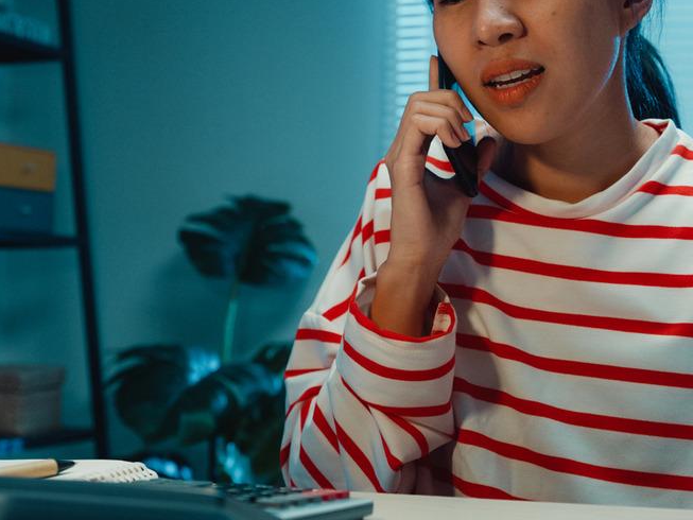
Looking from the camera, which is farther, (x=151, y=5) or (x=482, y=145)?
(x=151, y=5)

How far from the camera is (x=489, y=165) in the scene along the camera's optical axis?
1.11 metres

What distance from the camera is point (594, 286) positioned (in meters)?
1.06

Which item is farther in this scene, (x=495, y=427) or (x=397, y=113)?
(x=397, y=113)

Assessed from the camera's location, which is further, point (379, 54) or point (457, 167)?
point (379, 54)

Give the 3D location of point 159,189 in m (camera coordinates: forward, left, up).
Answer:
(3.17, 0.52, 0.20)

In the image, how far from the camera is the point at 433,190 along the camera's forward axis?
1.08 m

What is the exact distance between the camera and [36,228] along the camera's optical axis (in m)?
3.02

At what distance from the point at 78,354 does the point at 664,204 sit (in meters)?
2.45

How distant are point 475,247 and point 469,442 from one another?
20cm

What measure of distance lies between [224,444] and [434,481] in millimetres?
1642

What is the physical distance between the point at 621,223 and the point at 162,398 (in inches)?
70.2

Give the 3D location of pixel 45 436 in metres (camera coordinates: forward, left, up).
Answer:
(2.96, 0.78, -0.46)

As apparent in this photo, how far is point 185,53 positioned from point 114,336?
83cm

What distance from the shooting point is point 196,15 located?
3.15 meters

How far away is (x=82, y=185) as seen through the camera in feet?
10.3

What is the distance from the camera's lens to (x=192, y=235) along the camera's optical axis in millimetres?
2865

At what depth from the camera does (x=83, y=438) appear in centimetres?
310

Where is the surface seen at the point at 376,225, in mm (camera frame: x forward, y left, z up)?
(1159, -31, 36)

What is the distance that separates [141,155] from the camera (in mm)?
3190

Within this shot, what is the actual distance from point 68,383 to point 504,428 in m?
2.39
